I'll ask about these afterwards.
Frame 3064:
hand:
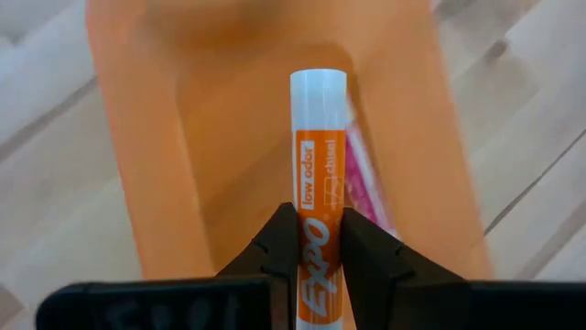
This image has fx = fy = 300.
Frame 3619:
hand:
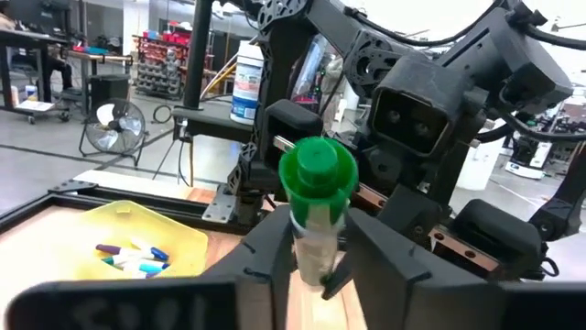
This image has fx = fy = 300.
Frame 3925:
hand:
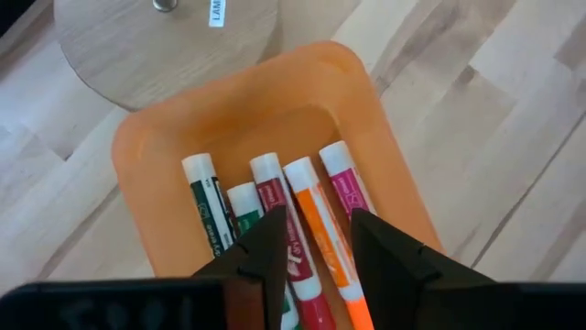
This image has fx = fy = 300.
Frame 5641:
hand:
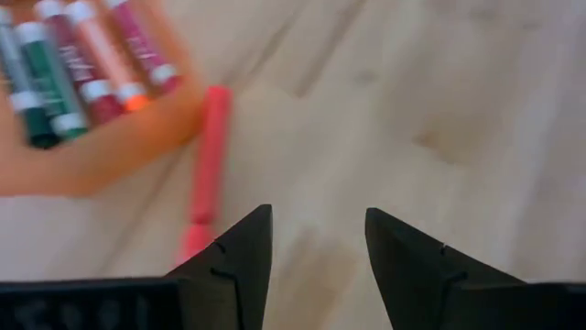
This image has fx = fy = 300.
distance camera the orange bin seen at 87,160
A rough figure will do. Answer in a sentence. It's roughly 6 inches from the lens.
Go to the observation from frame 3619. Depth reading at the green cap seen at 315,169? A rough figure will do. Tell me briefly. Maybe 3 inches.
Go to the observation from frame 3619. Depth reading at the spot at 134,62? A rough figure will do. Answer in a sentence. It's roughly 187 inches from the lens.
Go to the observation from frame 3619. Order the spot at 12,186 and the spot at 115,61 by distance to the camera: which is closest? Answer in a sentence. The spot at 12,186 is nearer the lens.
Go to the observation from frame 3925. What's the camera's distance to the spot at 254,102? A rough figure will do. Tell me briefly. 7 inches from the camera.
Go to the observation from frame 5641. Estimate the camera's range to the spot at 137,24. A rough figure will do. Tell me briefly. 9 inches, roughly.
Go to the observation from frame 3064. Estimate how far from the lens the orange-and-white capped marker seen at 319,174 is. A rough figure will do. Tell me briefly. About 4 inches from the camera.
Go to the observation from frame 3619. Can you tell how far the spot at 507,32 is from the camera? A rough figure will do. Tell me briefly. Maybe 8 inches.
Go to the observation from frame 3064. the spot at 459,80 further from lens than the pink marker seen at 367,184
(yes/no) yes
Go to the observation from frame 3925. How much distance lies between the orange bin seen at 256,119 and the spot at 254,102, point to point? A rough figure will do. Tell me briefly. Estimated: 1 inch.
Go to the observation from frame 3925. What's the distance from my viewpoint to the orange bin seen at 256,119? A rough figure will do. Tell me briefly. Maybe 8 inches.
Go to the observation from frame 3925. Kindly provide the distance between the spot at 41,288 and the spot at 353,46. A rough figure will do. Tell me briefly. roughly 9 inches
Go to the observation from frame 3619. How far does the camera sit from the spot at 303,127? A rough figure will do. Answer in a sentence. Its depth is about 8 inches.
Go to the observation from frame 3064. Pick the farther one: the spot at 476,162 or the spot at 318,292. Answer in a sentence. The spot at 476,162 is the more distant one.
